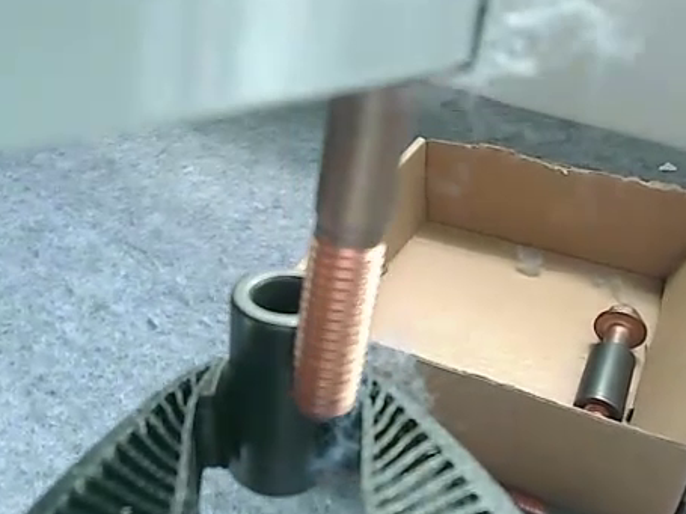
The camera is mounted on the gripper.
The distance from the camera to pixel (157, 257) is 14.5 in.
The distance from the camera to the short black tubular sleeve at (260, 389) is 4.2 in.
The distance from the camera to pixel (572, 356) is 11.6 in.
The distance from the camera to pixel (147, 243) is 15.0 in.
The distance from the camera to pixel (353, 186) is 3.5 in.
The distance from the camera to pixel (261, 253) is 14.5 in.
